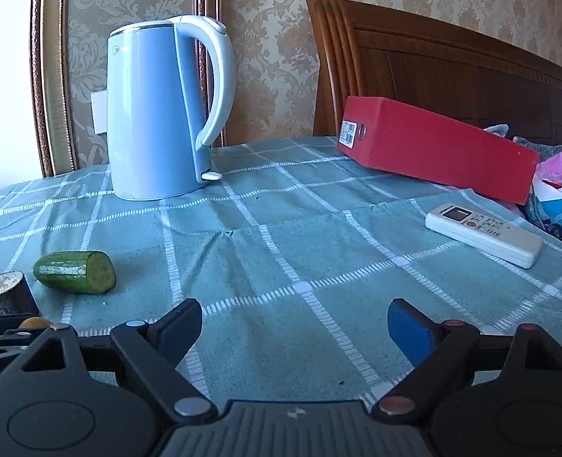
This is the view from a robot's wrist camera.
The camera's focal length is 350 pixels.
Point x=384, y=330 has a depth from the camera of 8.2 in.
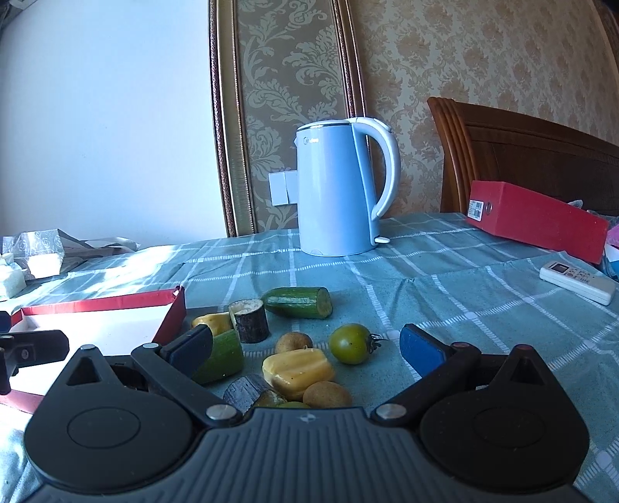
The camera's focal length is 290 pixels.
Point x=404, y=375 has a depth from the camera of 8.0 in.
